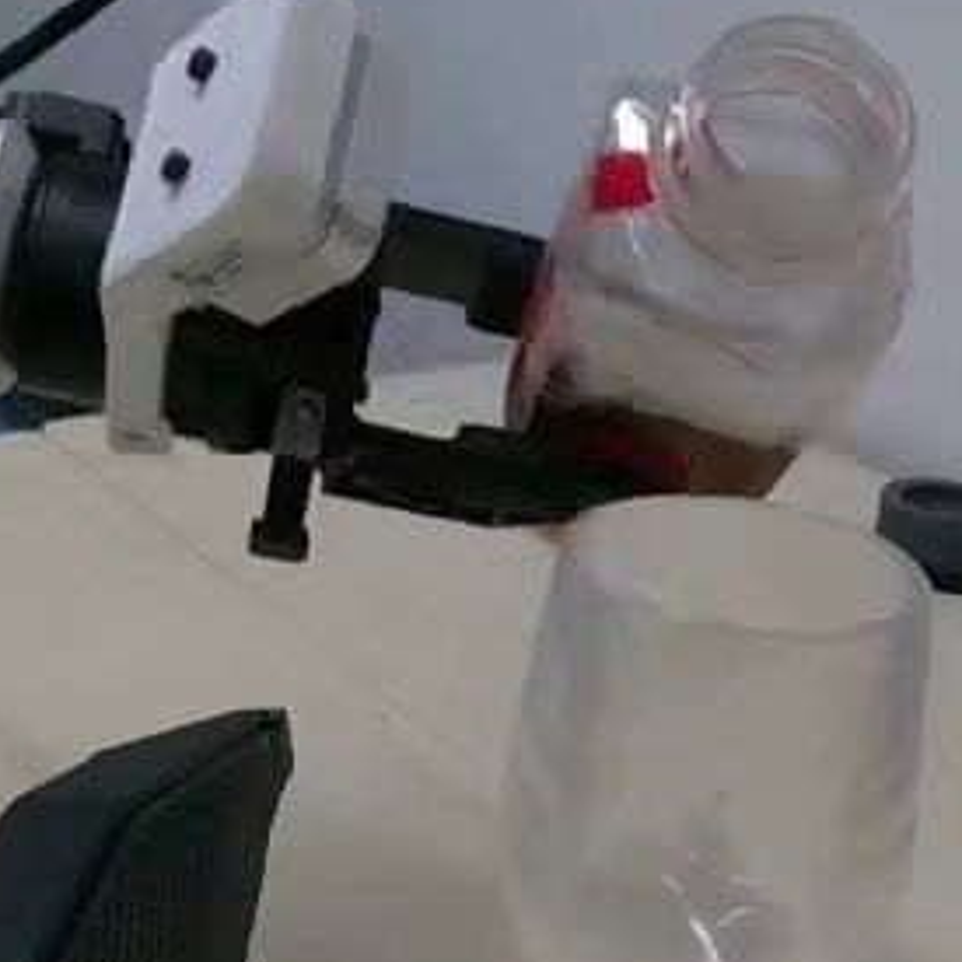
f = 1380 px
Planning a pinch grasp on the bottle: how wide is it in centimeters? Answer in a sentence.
A gripper closing on the bottle needs an opening of about 5.7 centimetres.
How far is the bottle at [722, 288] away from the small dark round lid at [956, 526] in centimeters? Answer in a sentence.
The actual distance between the bottle at [722, 288] and the small dark round lid at [956, 526] is close to 41.9 centimetres.
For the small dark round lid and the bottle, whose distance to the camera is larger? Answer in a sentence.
Of the small dark round lid and the bottle, the one with the larger depth is the small dark round lid.
